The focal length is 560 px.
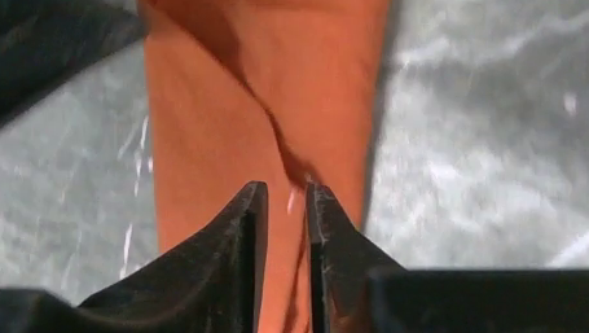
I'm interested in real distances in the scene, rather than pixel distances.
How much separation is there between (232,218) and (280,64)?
0.325 ft

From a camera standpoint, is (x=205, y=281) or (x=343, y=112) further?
(x=343, y=112)

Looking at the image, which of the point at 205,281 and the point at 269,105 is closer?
the point at 205,281

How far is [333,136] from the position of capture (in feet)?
0.668

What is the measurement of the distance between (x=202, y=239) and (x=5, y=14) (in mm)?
114

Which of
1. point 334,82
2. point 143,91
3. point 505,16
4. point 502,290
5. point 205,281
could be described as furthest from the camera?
point 143,91

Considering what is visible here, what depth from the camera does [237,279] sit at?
98 mm

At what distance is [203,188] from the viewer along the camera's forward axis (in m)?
0.243

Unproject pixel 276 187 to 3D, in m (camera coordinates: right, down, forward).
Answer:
(-0.007, 0.008, 0.220)

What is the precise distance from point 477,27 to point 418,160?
50 mm

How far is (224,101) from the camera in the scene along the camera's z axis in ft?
0.726

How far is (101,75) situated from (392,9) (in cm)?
14.8

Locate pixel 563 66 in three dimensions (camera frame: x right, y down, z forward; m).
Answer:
(0.081, -0.030, 0.165)

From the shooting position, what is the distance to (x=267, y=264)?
0.232 metres

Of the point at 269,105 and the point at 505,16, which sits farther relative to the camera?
the point at 269,105

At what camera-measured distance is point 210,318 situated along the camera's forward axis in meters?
0.072

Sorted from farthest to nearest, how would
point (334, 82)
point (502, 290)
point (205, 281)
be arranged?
point (334, 82) > point (205, 281) > point (502, 290)

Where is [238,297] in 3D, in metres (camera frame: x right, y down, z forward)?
(-0.010, 0.023, 0.101)

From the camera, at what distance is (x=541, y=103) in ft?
0.563

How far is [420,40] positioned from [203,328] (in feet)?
0.468

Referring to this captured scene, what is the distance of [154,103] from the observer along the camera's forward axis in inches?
9.46

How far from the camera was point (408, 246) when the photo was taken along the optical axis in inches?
8.25

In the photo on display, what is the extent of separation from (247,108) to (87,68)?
0.059 m
